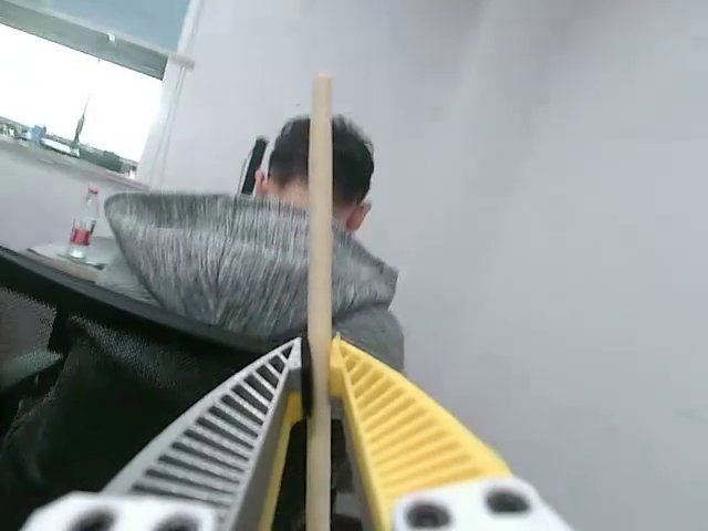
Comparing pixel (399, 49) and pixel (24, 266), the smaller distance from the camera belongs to pixel (24, 266).
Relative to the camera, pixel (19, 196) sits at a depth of 236 centimetres.
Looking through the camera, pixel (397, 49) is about 208 centimetres away.
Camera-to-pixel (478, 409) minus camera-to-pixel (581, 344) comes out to 24 centimetres.
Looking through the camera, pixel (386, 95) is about 208 centimetres away.
